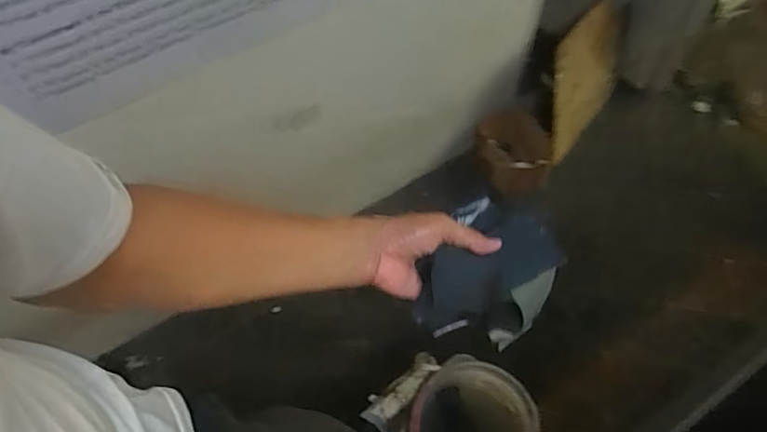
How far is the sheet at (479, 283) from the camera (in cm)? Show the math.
Edges: (490, 198), (435, 337)
Actual size ≈ 14.7 cm
Apparent size = sqrt((490 - 435)^2 + (337 - 198)^2) = 149 px
Focal length ≈ 540 px
Depth = focal length * actual size / apparent size = 540 * 14.7 / 149 = 53.3 cm
